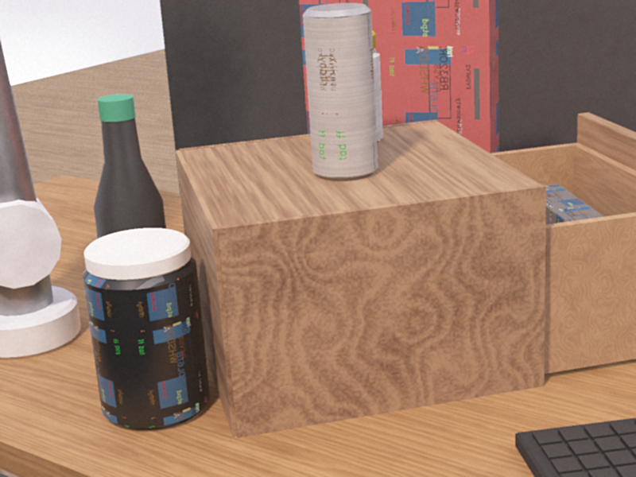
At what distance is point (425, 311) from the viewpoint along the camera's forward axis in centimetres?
81.4

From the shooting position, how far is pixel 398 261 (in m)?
0.796

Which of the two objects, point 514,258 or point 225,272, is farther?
point 514,258

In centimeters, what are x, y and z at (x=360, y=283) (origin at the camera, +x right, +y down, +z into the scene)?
(3.2, 3.3, 79.4)

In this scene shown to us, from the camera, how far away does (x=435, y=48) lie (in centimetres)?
105.8

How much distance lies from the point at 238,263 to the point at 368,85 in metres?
0.181

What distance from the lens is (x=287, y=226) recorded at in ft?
2.517

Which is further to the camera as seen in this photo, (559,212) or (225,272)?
(559,212)

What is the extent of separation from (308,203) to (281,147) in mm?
178

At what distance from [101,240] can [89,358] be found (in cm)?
17.0

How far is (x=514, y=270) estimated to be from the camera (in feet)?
2.694

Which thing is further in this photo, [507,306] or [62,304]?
[62,304]

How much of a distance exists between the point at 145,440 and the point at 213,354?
0.098 metres

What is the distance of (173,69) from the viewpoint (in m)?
1.729

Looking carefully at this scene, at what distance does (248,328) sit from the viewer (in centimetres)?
78.5

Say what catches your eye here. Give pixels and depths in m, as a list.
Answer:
- jar [146, 328]: 0.796 m

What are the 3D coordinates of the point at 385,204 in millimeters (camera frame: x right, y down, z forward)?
(49, -25, 788)

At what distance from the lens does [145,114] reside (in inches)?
202.27
